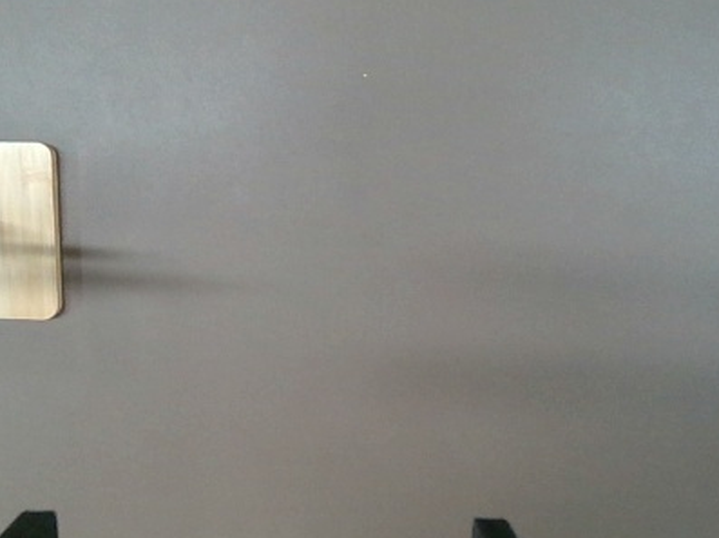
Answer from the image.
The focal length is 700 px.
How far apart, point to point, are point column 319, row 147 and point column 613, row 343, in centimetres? Estimated: 32.4 centimeters.
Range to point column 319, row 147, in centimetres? It's 62.7 centimeters away.
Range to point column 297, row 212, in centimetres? Depth: 63.4 centimeters.
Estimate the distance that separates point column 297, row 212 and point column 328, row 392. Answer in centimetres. I'd say 17.0 centimeters.
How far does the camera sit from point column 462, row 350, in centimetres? It's roughly 65.7 centimeters from the lens.
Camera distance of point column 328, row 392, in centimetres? 65.8 centimeters from the camera.
